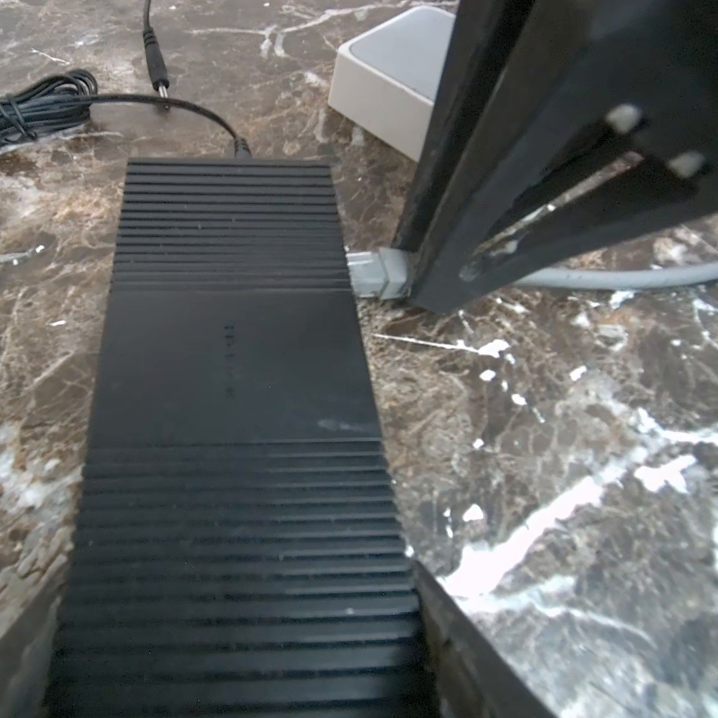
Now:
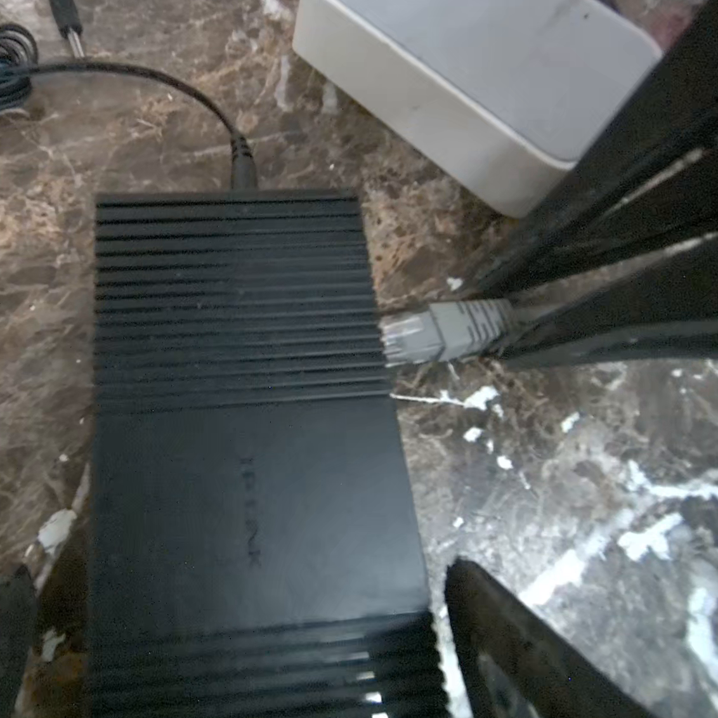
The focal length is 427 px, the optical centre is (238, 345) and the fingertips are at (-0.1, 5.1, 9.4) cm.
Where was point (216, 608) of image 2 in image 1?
[195, 426]
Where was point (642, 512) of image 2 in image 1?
[655, 451]
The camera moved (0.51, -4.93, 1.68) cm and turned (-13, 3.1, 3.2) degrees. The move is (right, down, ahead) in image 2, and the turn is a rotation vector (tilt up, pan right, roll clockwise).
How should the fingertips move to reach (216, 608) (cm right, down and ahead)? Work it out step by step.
Same point in image 1: (195, 426)
Lens distortion: small
Corrected for the turn = (195, 426) rotated by (13, -3.1, -3.2) degrees = (174, 331)
Parallax in y = 331 - 608 = -277 px
Pixels from centre = 331 - 345 = -14 px
Depth = (focal length × move down - pixels from centre × move ahead) / parallax = (427 × (-4.93) - (-14) × 1.68) / (-277) = (-2105.11 - (-23.52)) / (-277) = -2081.59 / (-277) = 7.5 cm
Right of the camera ≈ -0.4 cm
Down from the camera ≈ 4.4 cm
From the fingertips = (right, down, depth) - fingertips = (-0.4, 4.4, 7.5) - (-0.1, 5.1, 9.4) = (-0.3, -0.7, -1.9) cm
Between the fingers? maybe
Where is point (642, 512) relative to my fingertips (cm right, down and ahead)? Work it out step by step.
Same point in image 1: (655, 451)
Lens distortion: small
Corrected for the turn = (655, 451) rotated by (13, -3.1, -3.2) degrees = (606, 328)
Parallax in y = 328 - 512 = -184 px
Pixels from centre = 328 - 345 = -17 px
Depth = (focal length × move down - pixels from centre × move ahead) / parallax = (427 × (-4.93) - (-17) × 1.68) / (-184) = (-2105.11 - (-28.56)) / (-184) = -2076.55 / (-184) = 11.3 cm
Right of the camera ≈ 10.7 cm
Down from the camera ≈ 4.2 cm
From the fingertips = (right, down, depth) - fingertips = (10.7, 4.2, 11.3) - (-0.1, 5.1, 9.4) = (10.8, -0.9, 1.9) cm
Between the fingers? no
